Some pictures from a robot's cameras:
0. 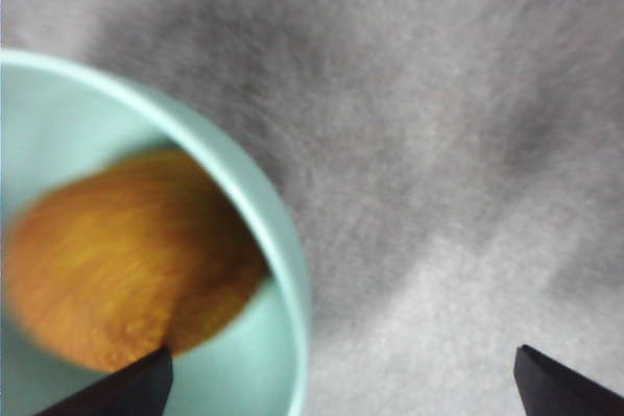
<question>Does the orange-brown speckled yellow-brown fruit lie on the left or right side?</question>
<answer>Left.</answer>
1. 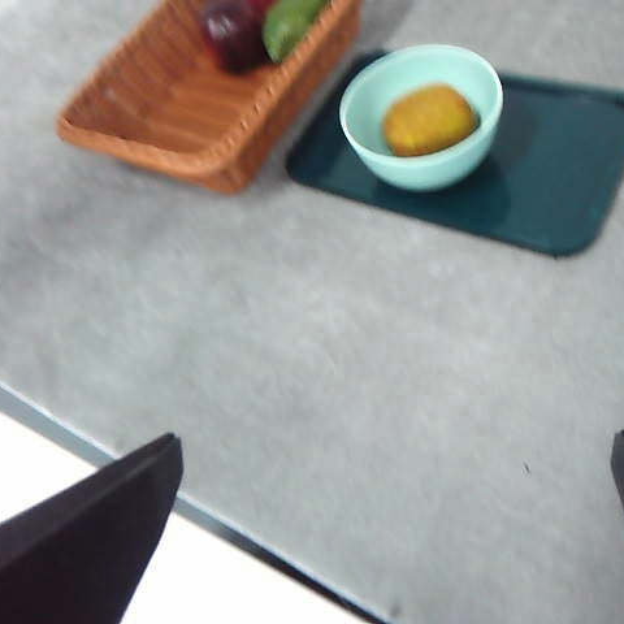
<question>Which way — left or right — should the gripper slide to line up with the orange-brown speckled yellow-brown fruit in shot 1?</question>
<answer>Right.</answer>
